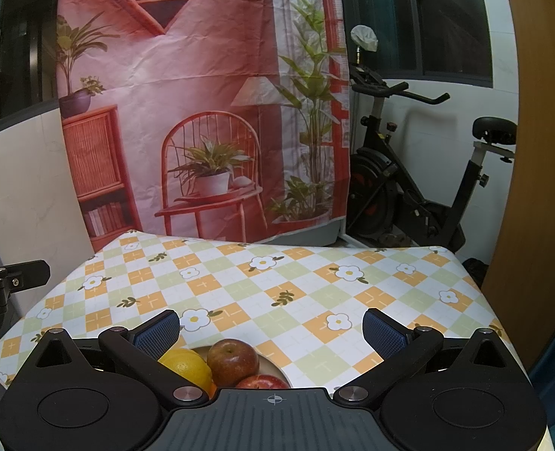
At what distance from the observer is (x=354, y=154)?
1.448 metres

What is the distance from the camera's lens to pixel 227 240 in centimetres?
119.2

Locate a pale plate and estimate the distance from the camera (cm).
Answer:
(275,366), 31.5 cm

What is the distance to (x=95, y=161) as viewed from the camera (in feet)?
2.646

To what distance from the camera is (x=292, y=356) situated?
354mm

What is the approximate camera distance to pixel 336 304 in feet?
1.474

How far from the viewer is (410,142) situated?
1416 millimetres

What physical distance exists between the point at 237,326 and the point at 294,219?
958 mm

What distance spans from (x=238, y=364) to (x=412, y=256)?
0.461m

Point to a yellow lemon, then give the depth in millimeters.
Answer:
(188, 368), 280 millimeters

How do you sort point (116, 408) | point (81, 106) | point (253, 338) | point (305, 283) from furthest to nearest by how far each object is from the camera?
point (81, 106) → point (305, 283) → point (253, 338) → point (116, 408)

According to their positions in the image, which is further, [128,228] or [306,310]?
[128,228]

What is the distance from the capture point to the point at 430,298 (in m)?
0.434

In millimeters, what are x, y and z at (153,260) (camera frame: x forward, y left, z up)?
(611, 290, -78)

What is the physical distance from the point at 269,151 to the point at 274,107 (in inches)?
7.57

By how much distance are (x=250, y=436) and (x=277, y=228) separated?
1267mm

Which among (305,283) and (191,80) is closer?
(305,283)

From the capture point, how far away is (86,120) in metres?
0.741

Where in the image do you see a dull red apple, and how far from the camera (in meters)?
(232,361), 0.281 meters

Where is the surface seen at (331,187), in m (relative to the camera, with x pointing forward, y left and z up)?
(1.382, -0.267, 0.188)

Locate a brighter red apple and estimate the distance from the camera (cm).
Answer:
(262,381), 25.3 cm
